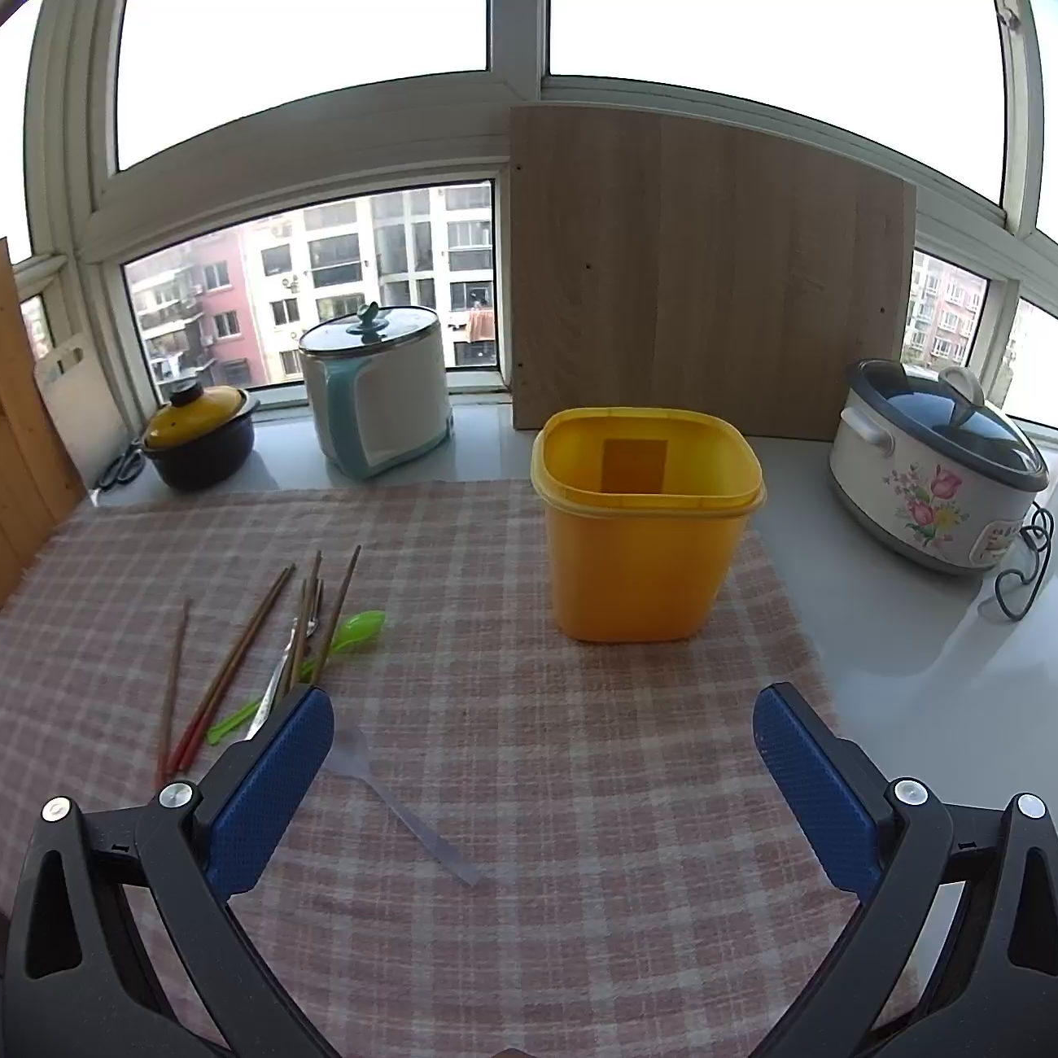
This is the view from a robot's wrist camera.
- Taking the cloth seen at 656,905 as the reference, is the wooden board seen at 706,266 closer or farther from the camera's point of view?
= farther
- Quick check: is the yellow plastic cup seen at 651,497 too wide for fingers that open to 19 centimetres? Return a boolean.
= False
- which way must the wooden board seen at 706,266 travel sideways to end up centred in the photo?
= left
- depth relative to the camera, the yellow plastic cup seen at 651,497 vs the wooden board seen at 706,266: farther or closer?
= closer
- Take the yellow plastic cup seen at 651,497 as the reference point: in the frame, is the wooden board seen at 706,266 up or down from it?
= up
